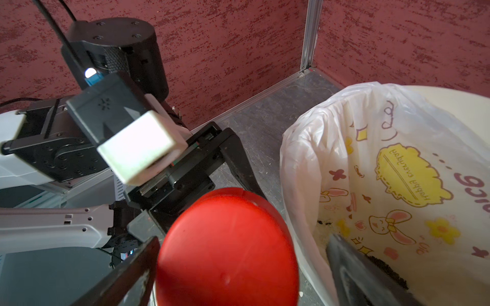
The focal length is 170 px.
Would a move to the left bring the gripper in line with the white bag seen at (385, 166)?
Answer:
No
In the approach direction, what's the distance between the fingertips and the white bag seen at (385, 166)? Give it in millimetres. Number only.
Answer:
164
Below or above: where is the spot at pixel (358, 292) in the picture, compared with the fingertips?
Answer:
Below
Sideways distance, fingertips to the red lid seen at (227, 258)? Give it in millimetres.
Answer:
7 to the left
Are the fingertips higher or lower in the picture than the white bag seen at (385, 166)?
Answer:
Lower
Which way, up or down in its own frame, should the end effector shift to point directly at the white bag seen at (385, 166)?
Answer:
down
